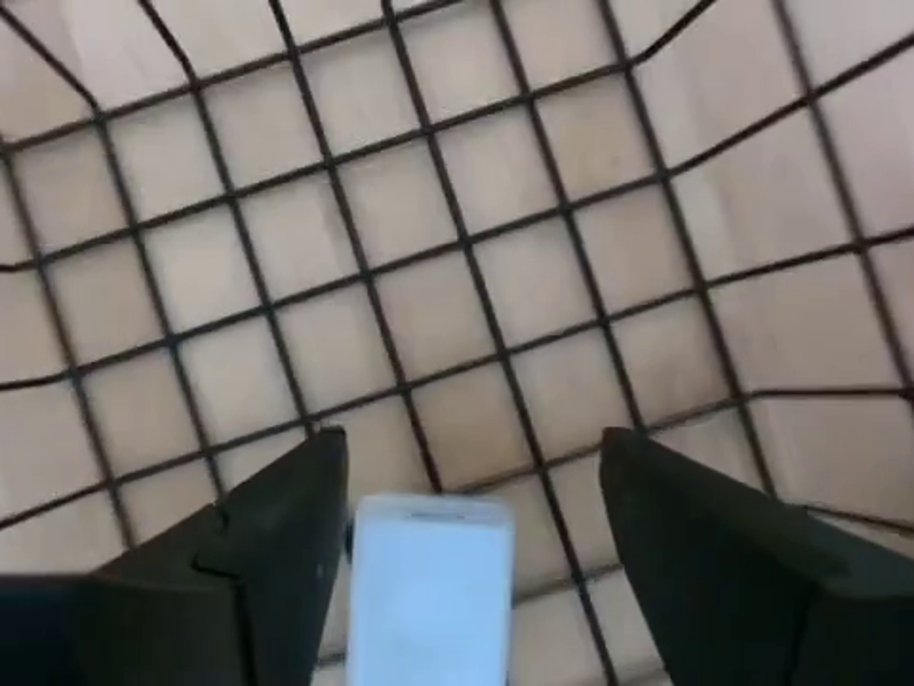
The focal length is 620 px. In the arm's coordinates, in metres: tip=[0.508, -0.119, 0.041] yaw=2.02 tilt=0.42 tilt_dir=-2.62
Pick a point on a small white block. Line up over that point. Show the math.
Small white block: pixel (431, 585)
Spot straight below the gripper: (462, 433)
Offset right in the picture ≈ -0.008 m
Offset up in the picture ≈ -0.027 m
Picture right, in the arm's axes = (cos(yaw), sin(yaw)) = (cos(2.02), sin(2.02)) = (-0.434, 0.901)
Picture up, in the arm's axes = (-sin(yaw), cos(yaw)) = (-0.901, -0.434)
Move = offset right × picture right + offset up × picture up = -0.008 × (-0.434, 0.901) + (-0.027) × (-0.901, -0.434) = (0.028, 0.005) m
Goal = tip + move = (0.508, -0.119) + (0.028, 0.005) = (0.536, -0.114) m
Distance to move = √(0.028² + 0.005²) = 0.028 m
Lined up before the move (within 0.02 m)? 0.028 ≥ 0.02, so no
